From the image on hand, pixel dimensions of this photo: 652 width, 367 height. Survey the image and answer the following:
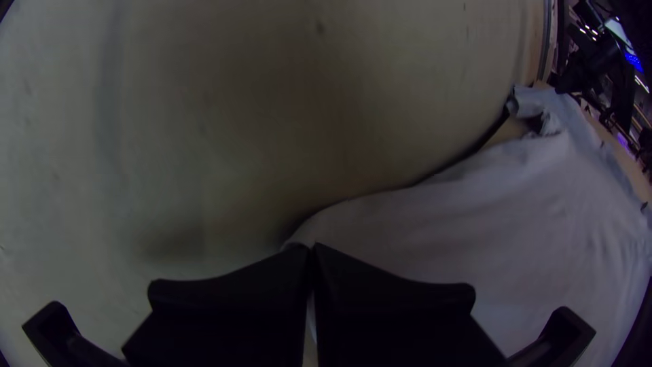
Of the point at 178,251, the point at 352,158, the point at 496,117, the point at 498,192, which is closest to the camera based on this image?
the point at 178,251

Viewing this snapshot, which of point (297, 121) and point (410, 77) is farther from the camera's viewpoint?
point (410, 77)

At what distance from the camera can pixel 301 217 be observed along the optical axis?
0.445 ft

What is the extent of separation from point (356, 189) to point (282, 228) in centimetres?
5.4

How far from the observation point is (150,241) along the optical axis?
0.089m

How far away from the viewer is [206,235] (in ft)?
0.347

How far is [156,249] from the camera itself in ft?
0.304

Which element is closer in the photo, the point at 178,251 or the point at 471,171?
the point at 178,251

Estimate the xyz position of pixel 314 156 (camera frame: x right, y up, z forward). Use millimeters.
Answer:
(2, 15, 116)

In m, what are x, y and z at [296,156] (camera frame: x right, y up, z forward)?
(-0.007, 0.014, 0.110)

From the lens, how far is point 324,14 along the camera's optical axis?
75 millimetres

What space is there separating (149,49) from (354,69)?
8.6 cm

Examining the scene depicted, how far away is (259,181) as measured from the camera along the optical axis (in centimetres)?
10.5

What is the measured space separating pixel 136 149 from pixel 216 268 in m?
0.083

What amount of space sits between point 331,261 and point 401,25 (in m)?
0.118

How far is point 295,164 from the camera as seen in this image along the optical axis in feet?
0.366

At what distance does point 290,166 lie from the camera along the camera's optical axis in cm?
11.1

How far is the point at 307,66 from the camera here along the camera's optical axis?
0.086 m

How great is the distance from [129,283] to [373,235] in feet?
0.506

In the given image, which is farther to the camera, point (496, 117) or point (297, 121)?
point (496, 117)

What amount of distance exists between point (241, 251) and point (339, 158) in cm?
7.5

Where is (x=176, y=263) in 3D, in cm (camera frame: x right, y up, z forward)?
(-7.0, -4.1, 10.4)

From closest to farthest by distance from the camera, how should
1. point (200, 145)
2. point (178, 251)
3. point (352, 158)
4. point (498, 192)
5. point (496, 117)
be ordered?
point (200, 145) < point (178, 251) < point (352, 158) < point (498, 192) < point (496, 117)
